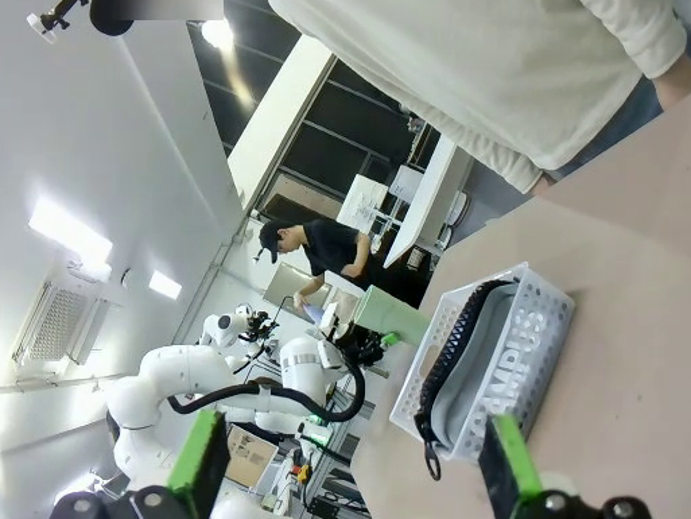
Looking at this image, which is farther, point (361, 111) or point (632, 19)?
point (361, 111)

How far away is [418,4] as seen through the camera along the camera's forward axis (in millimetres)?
562

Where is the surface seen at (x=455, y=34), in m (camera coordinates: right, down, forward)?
(0.144, -0.287, 0.575)

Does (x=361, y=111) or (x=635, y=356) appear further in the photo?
(x=361, y=111)

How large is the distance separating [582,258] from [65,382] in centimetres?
425.1

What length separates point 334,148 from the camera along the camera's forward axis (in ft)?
17.152

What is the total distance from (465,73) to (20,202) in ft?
9.357

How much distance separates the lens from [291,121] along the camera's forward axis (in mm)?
5196

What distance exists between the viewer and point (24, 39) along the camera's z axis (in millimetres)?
2026

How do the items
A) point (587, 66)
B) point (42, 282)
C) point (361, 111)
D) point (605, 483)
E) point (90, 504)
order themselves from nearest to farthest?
point (90, 504) < point (605, 483) < point (587, 66) < point (42, 282) < point (361, 111)

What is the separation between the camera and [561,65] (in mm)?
560

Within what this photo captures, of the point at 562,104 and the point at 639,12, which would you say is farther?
the point at 562,104

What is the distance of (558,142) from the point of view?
0.663m

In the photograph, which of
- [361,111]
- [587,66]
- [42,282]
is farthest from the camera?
[361,111]

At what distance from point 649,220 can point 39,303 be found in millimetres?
3575

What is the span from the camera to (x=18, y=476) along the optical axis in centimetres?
329.8

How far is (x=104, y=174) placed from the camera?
323.4 centimetres

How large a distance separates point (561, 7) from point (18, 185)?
2946mm

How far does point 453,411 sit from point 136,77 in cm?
338.8

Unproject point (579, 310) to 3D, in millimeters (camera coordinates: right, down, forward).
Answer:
(268, 56, 517)

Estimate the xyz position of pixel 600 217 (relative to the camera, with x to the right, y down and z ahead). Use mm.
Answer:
(316, -53, 554)

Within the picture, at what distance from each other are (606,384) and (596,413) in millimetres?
28

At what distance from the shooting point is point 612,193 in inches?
21.08
